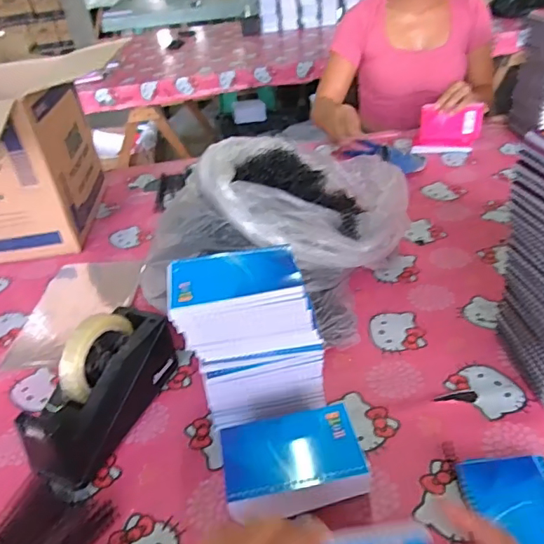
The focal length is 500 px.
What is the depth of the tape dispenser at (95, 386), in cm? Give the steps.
Endpoints: (155, 312), (39, 475)
True size ≈ 23.3 cm
Apparent size = √((155 - 39)² + (475 - 312)²) = 200 px
Distance = focal length × true size / apparent size = 500 × 23.3 / 200 = 58.2 cm
